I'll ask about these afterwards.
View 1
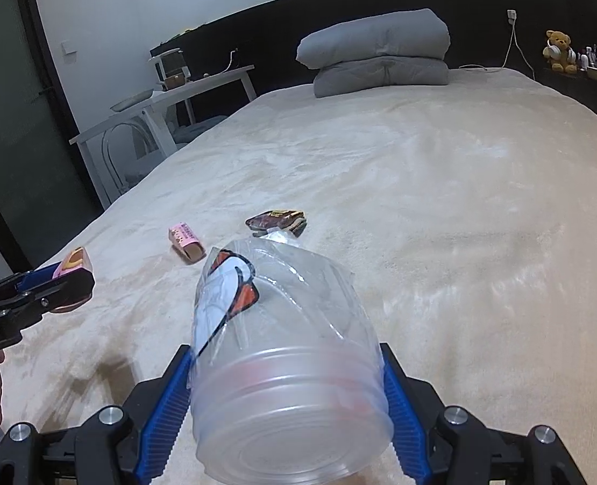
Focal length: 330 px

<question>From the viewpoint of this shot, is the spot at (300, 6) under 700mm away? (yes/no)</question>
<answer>No.</answer>
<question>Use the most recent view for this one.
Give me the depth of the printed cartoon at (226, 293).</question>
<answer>99mm, roughly.</answer>
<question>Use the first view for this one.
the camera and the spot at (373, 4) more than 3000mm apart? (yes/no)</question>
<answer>No.</answer>
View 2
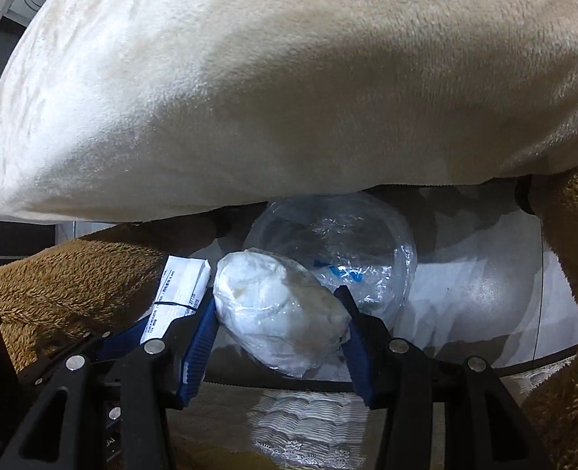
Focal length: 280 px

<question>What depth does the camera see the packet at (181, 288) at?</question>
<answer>Close to 145mm.</answer>
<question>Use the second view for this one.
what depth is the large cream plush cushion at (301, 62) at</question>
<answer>The camera is 77mm from the large cream plush cushion at (301, 62).</answer>
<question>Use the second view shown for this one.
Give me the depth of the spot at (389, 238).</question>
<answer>It's roughly 362mm from the lens.</answer>
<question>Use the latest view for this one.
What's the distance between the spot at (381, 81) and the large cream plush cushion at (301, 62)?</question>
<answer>28mm</answer>
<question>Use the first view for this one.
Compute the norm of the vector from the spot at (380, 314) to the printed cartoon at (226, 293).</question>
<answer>The distance is about 195mm.</answer>
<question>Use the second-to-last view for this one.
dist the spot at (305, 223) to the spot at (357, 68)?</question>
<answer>I get 1173mm.</answer>
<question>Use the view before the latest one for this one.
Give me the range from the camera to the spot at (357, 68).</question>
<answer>I'd estimate 1282mm.</answer>
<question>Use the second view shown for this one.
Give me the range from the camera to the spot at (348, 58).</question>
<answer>I'd say 74mm.</answer>
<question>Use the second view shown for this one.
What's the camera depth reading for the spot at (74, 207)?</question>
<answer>Its depth is about 196mm.</answer>
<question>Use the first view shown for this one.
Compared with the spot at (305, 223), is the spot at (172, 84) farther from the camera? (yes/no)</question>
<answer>Yes.</answer>
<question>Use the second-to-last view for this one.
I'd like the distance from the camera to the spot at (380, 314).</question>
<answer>Depth: 266mm.</answer>
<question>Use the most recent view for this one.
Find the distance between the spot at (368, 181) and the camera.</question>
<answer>Roughly 179mm.</answer>
